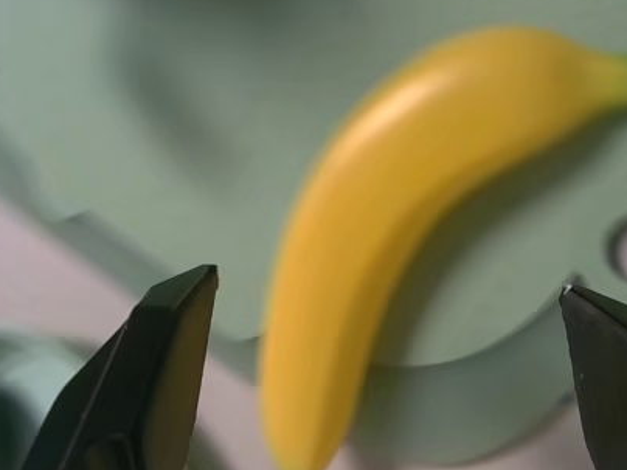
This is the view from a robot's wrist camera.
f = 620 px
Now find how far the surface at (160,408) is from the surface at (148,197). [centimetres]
About 17.1 centimetres.
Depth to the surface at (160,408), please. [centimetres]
It's roughly 8.9 centimetres from the lens.
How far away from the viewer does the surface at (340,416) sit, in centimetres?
Its depth is about 18.5 centimetres.
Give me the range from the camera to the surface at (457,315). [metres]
Estimated at 0.184 metres.
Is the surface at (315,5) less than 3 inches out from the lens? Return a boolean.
False
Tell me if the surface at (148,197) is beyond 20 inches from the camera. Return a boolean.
False
